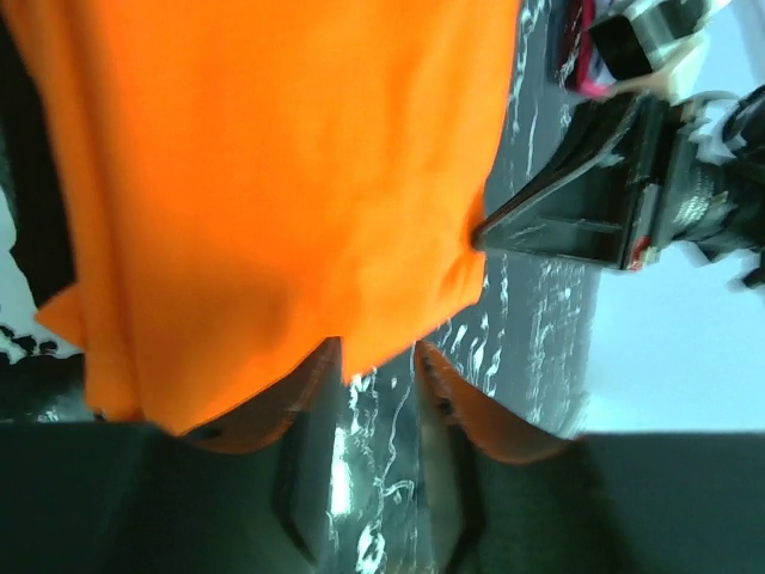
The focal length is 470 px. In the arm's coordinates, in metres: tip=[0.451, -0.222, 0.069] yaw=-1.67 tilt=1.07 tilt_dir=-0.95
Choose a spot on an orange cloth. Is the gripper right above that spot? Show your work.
Orange cloth: at (275, 164)
Spot straight below the gripper: (330, 338)
Error right in the picture ≈ -0.018 m
Error up in the picture ≈ 0.058 m
Picture right, in the arm's axes = (cos(yaw), sin(yaw)) = (cos(-1.67), sin(-1.67)) = (-0.099, -0.995)
Picture up, in the arm's axes = (-sin(yaw), cos(yaw)) = (0.995, -0.099)
Move = error right × picture right + error up × picture up = -0.018 × (-0.099, -0.995) + 0.058 × (0.995, -0.099) = (0.059, 0.012) m
New position = tip + move = (0.451, -0.222) + (0.059, 0.012) = (0.510, -0.210) m
Distance to move = √(0.059² + 0.012²) = 0.060 m
Lined up (within 0.02 m)? 0.060 ≥ 0.02, so no
